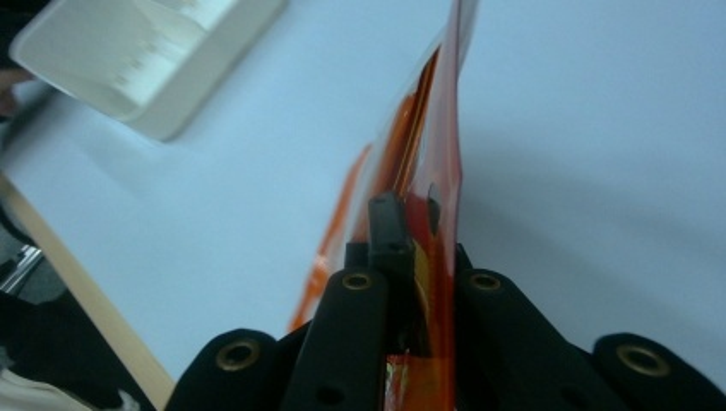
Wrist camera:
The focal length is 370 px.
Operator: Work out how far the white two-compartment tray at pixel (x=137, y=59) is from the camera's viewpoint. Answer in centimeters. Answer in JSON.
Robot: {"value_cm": 42.6}
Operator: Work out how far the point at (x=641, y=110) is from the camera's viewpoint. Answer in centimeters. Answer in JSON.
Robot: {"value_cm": 26.3}
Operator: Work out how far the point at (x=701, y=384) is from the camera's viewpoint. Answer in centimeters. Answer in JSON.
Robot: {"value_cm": 5.1}
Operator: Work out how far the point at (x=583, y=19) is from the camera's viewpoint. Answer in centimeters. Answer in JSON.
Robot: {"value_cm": 30.4}
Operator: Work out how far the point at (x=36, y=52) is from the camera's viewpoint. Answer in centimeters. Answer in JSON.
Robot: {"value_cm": 35.5}
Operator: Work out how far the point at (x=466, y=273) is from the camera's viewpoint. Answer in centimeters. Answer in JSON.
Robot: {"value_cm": 7.7}
